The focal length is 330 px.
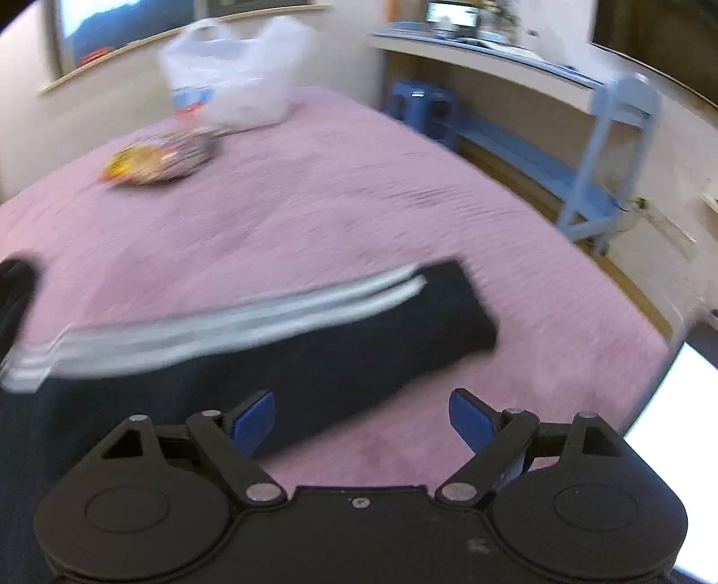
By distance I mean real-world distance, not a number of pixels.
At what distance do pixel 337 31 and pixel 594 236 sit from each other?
1.698 meters

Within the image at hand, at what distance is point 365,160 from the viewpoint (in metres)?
0.542

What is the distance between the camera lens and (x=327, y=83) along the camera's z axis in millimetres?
1567

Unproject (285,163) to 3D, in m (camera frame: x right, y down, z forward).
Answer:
(-0.135, -0.262, 0.540)

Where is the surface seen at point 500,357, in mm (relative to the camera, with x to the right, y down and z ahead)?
(124, 40, 277)

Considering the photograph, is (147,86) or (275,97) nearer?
(275,97)

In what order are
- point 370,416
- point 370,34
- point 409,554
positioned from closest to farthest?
point 409,554 < point 370,416 < point 370,34

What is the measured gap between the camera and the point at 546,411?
0.239 metres

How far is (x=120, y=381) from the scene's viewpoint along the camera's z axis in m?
0.219

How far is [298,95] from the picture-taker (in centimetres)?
92.5

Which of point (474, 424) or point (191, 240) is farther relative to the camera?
point (191, 240)

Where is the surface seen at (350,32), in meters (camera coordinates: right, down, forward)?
(-0.062, -1.571, 1.387)

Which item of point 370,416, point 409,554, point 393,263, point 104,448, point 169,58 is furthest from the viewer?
point 169,58

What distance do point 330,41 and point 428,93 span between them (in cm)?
63.4

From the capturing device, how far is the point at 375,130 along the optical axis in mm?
655

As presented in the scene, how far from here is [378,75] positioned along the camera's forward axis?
1.641 metres

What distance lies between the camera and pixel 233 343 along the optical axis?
0.849ft

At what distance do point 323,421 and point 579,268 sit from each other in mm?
361

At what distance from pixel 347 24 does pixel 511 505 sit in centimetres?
209.7

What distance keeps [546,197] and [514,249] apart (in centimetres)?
116.4

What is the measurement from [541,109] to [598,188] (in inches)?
18.12

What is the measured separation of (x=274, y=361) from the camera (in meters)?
0.252

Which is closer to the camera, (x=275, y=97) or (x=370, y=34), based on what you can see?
(x=275, y=97)
